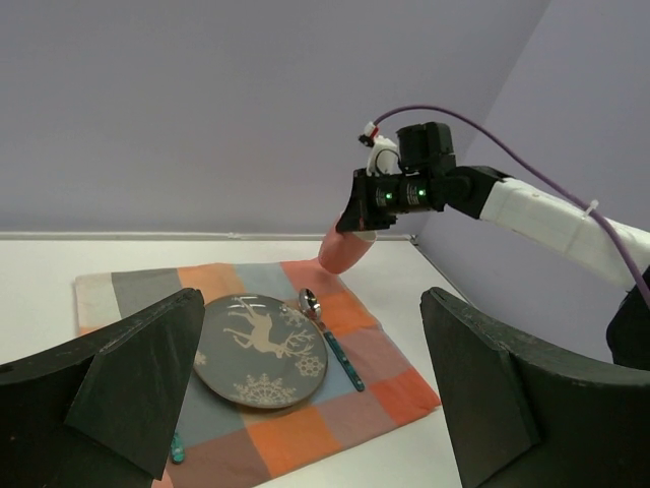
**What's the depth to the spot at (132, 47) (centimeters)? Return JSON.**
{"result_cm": 56.2}

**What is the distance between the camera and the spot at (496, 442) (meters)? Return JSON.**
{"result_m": 0.087}

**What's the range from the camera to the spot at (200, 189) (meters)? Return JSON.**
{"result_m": 0.753}

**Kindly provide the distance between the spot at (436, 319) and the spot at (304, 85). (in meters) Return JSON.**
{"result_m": 0.665}

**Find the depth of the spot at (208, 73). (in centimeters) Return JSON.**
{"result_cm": 63.0}

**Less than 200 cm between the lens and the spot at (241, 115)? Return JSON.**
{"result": true}

